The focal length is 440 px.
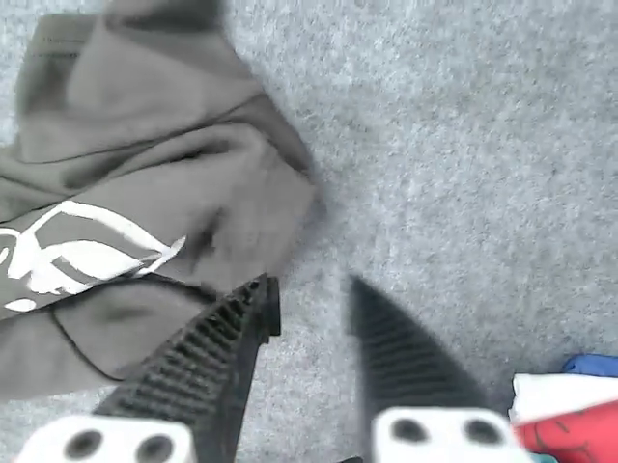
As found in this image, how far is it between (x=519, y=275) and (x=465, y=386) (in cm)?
17.2

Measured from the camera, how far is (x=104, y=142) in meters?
0.22

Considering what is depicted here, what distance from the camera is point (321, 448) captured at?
11.04 inches

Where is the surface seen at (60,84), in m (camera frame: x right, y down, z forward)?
(-0.116, -0.068, 0.211)

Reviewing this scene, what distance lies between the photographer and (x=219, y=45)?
0.662 ft

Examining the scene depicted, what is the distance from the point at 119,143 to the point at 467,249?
186mm

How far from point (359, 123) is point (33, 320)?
201mm

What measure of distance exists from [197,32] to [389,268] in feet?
0.49

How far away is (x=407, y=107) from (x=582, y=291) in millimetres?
140

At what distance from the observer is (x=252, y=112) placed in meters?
0.21

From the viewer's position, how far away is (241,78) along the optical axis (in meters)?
0.21

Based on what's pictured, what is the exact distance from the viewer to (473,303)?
0.792ft

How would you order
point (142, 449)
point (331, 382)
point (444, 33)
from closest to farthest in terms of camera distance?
point (142, 449), point (444, 33), point (331, 382)

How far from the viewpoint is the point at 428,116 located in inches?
8.24

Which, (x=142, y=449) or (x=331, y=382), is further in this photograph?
(x=331, y=382)

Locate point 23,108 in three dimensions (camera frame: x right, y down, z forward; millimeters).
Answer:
(-137, -58, 215)

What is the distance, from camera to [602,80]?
20.1 cm

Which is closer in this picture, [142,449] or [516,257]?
[142,449]

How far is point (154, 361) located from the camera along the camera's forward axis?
0.10 meters

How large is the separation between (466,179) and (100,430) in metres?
0.19

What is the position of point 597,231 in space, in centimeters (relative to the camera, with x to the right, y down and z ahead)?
(15.1, 0.2, 22.5)

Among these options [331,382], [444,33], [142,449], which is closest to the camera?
[142,449]
